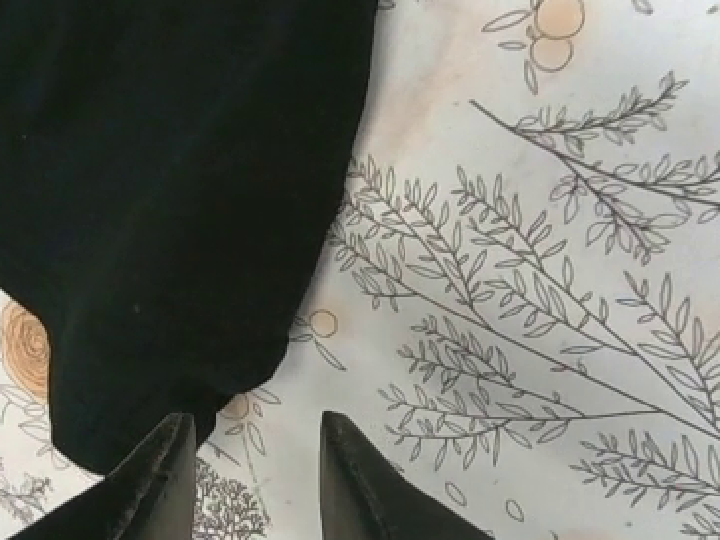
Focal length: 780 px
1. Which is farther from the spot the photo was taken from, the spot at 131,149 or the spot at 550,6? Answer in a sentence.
It's the spot at 131,149.
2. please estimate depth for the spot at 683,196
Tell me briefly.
About 6.8 inches from the camera.
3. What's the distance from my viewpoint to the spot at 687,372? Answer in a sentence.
The depth is 7.0 inches.
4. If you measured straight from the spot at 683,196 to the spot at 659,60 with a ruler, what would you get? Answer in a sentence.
My estimate is 1.1 inches.
